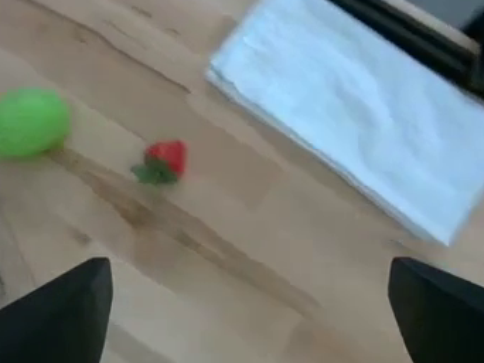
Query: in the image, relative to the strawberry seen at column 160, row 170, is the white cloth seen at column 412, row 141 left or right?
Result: right
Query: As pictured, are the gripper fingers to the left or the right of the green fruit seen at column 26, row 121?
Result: right
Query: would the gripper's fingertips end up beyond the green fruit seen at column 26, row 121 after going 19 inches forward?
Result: yes
